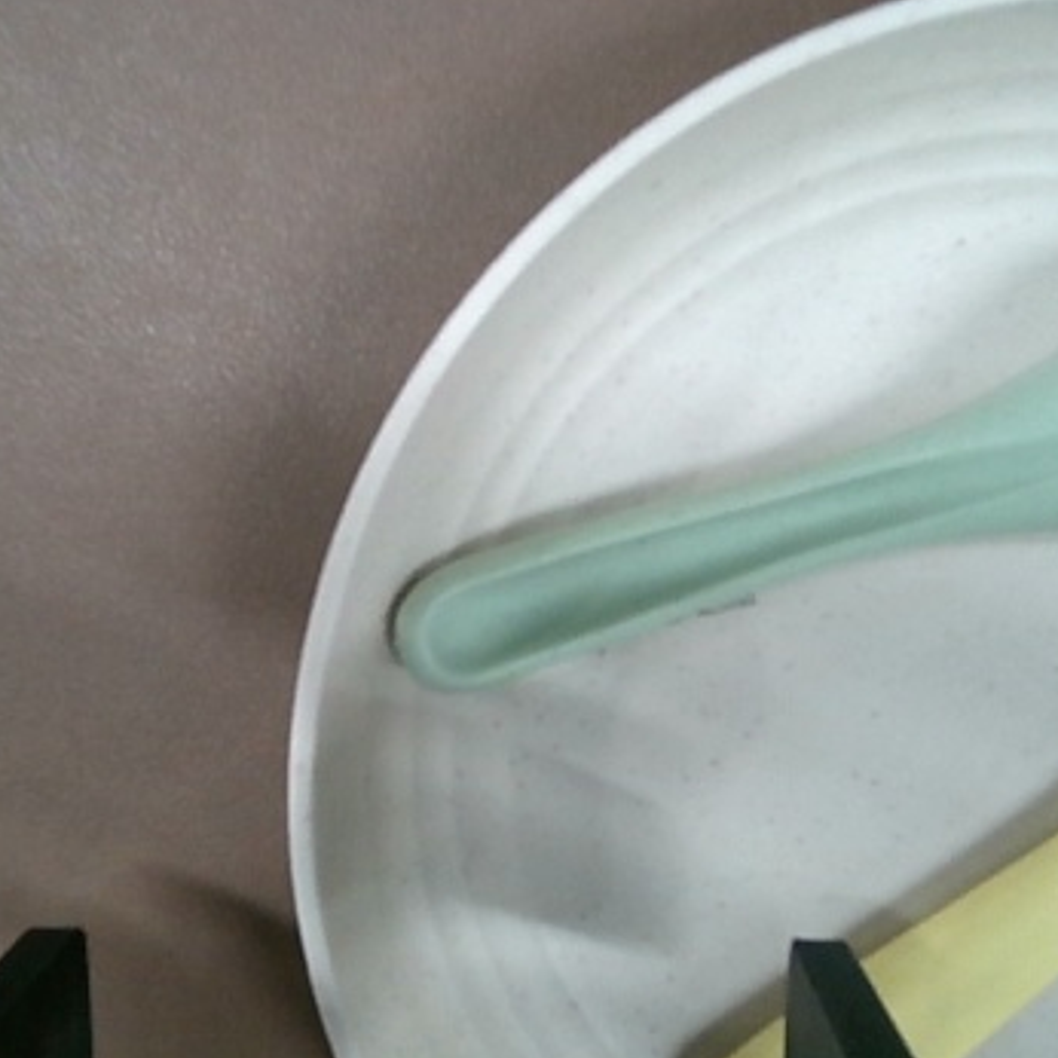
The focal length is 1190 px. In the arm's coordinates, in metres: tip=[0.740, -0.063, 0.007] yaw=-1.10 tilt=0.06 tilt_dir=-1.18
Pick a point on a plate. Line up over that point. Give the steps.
Plate: at (561, 873)
Going straight down, the gripper lands at: (439, 1005)
Error right in the picture ~ 0.018 m
Error up in the picture ~ 0.016 m
Picture right, in the arm's axes = (cos(yaw), sin(yaw)) = (cos(-1.10), sin(-1.10)) = (0.454, -0.891)
Picture up, in the arm's axes = (-sin(yaw), cos(yaw)) = (0.891, 0.454)
Move = error right * picture right + error up * picture up = 0.018 * (0.454, -0.891) + 0.016 * (0.891, 0.454) = (0.022, -0.009) m
New position = tip + move = (0.740, -0.063) + (0.022, -0.009) = (0.762, -0.072) m
Distance to move = sqrt(0.022**2 + (-0.009)**2) = 0.024 m
Lined up before moving (within 0.02 m)? 0.024 >= 0.02, so no
